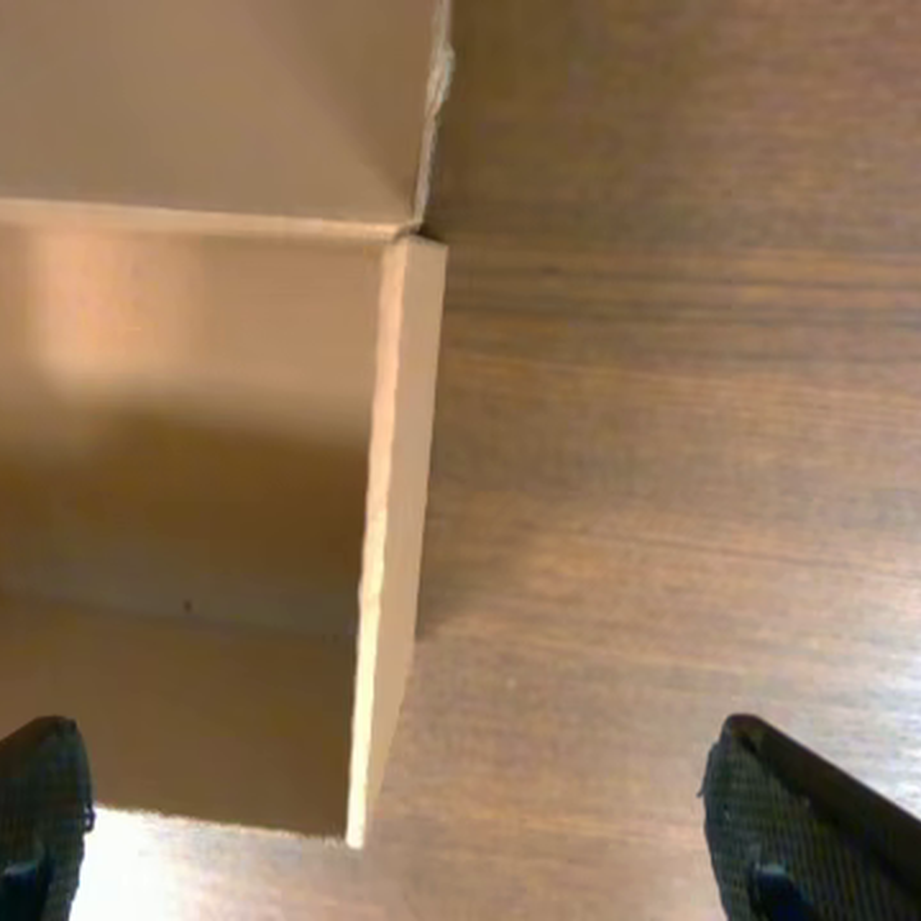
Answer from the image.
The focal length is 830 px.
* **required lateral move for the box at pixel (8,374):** Left.
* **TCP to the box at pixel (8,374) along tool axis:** 19 centimeters.
